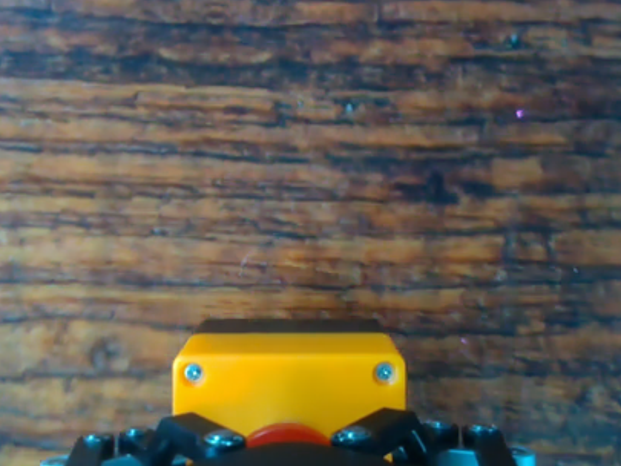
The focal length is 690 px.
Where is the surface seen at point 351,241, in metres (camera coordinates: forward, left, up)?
(0.335, -0.020, -0.004)

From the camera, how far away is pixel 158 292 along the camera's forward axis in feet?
1.095

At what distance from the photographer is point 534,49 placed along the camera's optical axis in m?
0.333

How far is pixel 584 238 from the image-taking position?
337 mm

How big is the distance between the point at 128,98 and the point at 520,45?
189 millimetres

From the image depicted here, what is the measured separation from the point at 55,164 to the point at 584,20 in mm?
262

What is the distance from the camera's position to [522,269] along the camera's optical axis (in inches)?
13.26

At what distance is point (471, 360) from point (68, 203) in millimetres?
209

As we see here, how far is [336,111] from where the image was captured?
0.332 m

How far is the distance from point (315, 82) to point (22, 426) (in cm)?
21.8

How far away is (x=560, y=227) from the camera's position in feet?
1.104

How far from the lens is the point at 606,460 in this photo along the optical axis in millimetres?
341

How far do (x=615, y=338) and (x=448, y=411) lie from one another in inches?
3.48

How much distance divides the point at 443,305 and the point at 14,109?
0.226 metres

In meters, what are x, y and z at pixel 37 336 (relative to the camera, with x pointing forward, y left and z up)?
(0.333, 0.131, -0.050)

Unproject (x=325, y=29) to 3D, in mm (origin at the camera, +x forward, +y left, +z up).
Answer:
(330, -7, 97)

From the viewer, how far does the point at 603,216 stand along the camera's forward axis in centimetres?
33.7

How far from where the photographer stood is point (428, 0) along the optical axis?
33.1 cm
